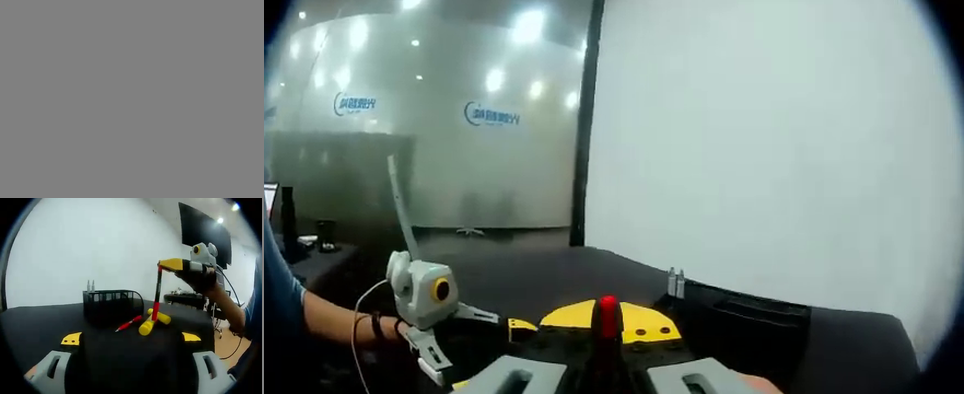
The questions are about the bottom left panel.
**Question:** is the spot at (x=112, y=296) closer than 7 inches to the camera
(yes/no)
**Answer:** No.

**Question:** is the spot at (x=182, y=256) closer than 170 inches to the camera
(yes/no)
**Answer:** Yes.

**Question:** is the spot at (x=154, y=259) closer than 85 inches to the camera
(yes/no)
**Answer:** Yes.

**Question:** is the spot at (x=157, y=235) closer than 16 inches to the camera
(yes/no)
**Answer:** No.

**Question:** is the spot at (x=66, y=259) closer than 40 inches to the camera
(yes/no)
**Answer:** Yes.

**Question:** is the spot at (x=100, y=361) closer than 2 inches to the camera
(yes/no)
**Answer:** No.

